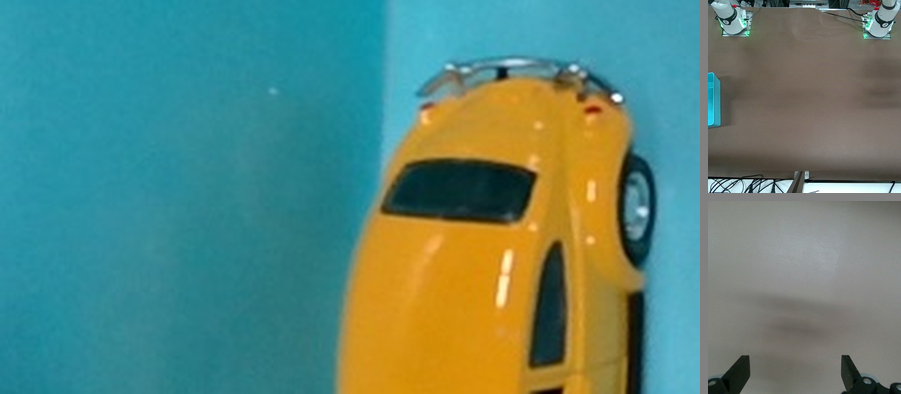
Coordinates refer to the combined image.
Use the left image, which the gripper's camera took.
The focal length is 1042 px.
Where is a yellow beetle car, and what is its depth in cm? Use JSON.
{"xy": [494, 389], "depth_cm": 15.7}
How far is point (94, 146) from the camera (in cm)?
15.3
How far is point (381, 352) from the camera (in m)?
0.166
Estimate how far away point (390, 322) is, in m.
0.166
